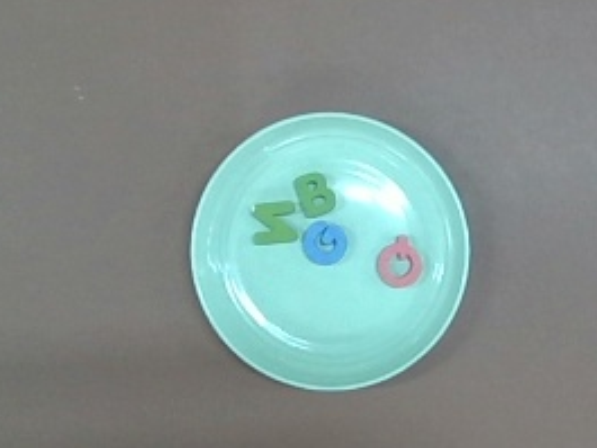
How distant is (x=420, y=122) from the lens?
640 millimetres

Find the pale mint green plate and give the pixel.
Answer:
(260,323)

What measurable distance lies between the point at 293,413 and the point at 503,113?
0.888ft

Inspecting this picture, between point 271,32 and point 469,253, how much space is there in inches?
8.52

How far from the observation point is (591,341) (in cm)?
62.4

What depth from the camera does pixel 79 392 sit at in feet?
2.196

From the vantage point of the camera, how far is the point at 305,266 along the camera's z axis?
2.110 feet

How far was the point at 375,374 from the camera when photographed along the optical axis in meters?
0.624

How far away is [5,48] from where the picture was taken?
67.5cm

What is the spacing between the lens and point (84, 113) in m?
0.668

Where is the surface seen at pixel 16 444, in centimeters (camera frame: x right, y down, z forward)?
(-20.7, 16.6, 67.5)

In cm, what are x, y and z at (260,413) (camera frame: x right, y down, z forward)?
(-2.7, 14.2, 65.3)

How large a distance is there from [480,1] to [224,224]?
24.7 centimetres

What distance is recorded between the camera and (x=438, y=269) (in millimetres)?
625

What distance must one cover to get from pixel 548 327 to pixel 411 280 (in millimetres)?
109
